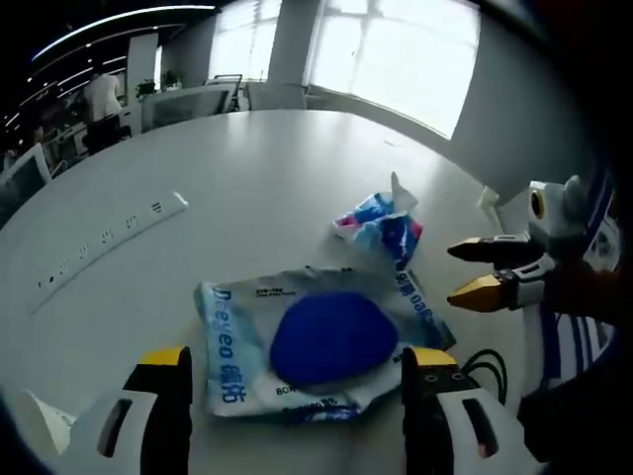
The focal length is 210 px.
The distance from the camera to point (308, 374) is 0.142 metres.
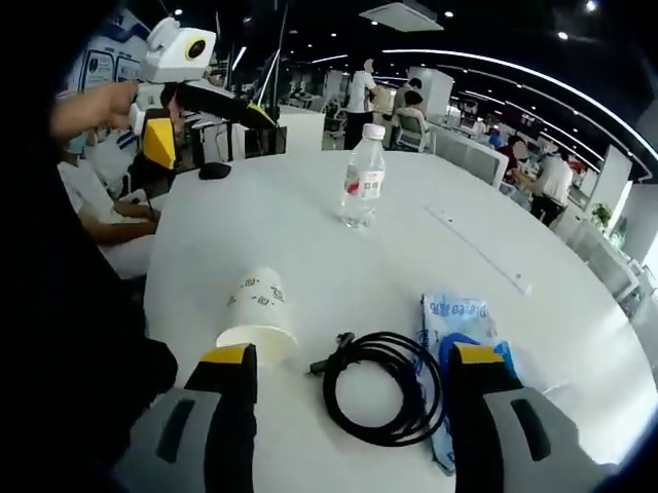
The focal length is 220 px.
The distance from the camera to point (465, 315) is 0.254 metres.
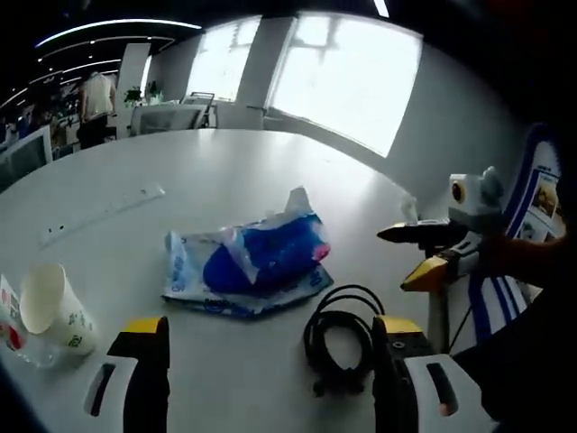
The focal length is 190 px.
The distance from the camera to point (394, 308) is 0.258 metres.
